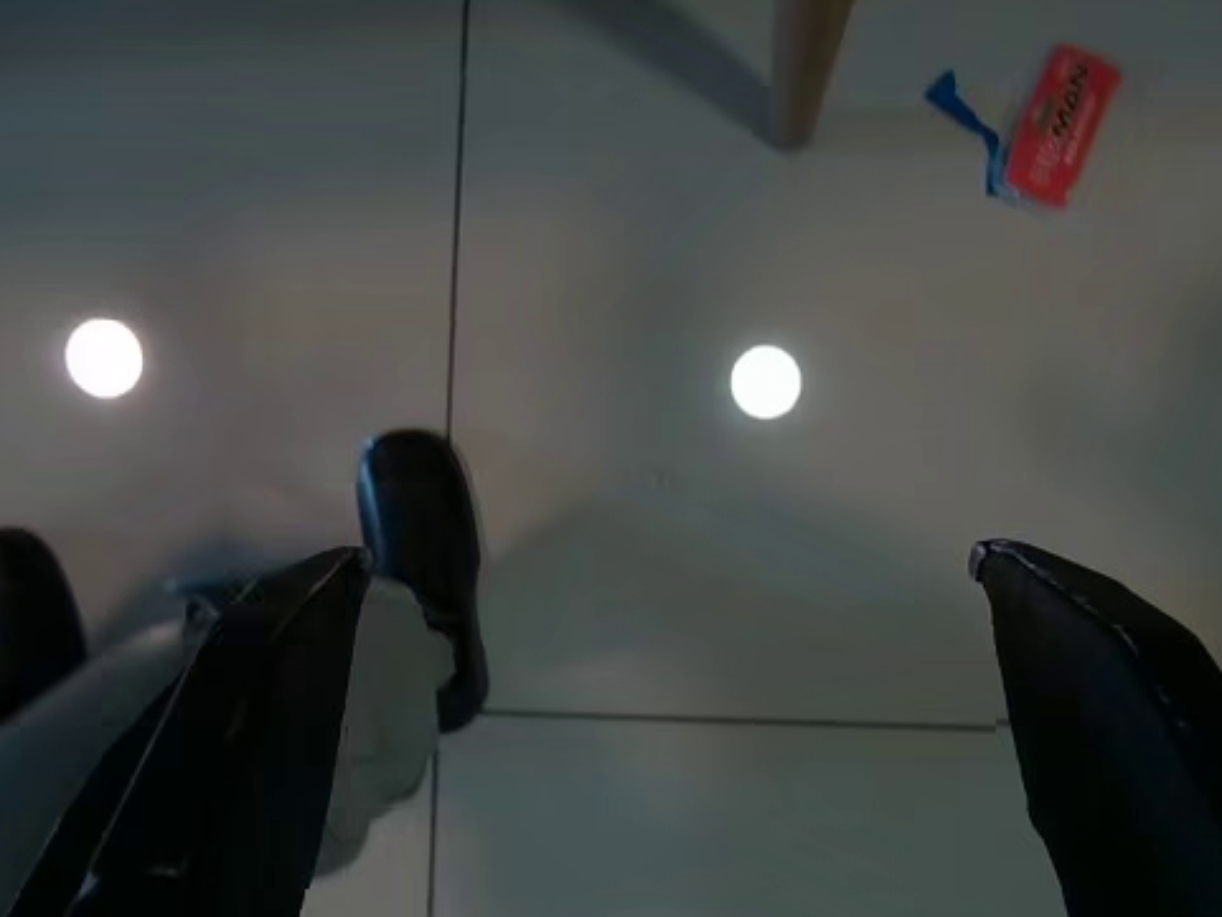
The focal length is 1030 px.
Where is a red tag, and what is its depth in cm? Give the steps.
Pixel: (1050, 148)
Opposite edges: (1024, 197), (1094, 56)
Span in pixels = √((1094 - 1024)² + (197 - 56)²) = 157 px
True span ≈ 9.9 cm
Depth = focal length × true span / span in pixels = 1030 × 9.9 / 157 = 64.9 cm
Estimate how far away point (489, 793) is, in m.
0.677
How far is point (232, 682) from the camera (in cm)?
8.3
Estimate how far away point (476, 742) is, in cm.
67.4
